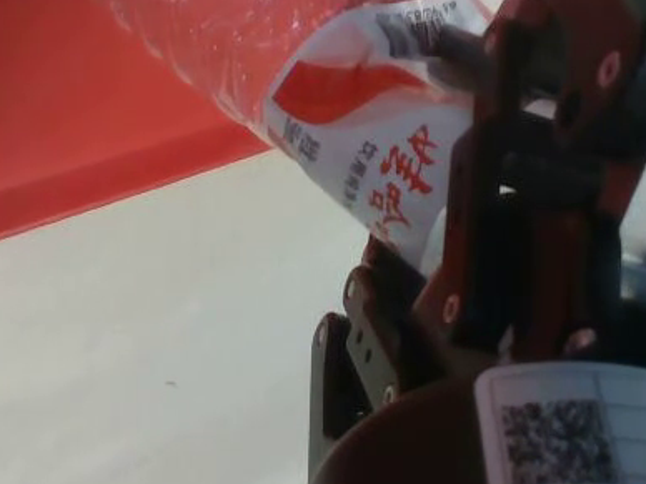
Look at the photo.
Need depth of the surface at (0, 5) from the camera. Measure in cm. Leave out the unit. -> 30
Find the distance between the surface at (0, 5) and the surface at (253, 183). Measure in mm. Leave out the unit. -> 188
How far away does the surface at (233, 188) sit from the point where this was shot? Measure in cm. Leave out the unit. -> 46
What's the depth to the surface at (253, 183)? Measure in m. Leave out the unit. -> 0.47
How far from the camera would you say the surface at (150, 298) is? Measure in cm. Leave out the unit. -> 47
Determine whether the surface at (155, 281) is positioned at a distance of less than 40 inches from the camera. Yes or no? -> yes
